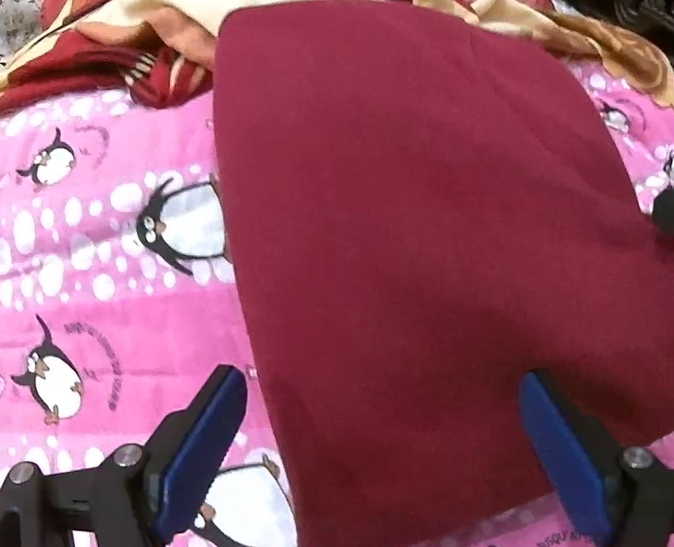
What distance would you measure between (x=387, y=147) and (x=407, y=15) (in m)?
0.099

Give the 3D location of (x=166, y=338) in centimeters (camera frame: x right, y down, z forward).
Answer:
(-8.4, 3.2, 18.8)

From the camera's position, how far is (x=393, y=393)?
127mm

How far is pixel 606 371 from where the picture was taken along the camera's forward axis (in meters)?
0.119

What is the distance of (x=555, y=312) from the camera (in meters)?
0.128

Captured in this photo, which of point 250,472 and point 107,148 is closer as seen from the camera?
point 250,472

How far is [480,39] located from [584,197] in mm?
107

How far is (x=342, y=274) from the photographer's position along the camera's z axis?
13.9 centimetres

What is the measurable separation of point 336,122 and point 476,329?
96 millimetres

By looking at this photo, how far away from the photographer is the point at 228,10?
0.769 feet

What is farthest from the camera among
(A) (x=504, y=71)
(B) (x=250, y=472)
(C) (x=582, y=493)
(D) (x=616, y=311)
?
(A) (x=504, y=71)

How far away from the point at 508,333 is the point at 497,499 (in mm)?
59

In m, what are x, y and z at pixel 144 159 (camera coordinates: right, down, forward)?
(-0.110, -0.063, 0.208)

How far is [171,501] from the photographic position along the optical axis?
6.8 cm

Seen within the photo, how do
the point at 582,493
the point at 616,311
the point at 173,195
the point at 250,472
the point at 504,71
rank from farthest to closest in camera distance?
the point at 173,195 > the point at 504,71 > the point at 250,472 > the point at 616,311 > the point at 582,493

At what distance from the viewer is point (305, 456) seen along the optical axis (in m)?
0.126

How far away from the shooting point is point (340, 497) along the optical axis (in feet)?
0.400

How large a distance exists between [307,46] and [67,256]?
0.558 ft

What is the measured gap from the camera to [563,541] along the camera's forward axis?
0.435 feet

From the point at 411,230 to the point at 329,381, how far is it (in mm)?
58

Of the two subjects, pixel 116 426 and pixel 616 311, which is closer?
pixel 616 311

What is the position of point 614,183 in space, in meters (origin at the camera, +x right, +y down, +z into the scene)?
(0.128, -0.042, 0.156)

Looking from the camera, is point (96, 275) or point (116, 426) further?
point (96, 275)
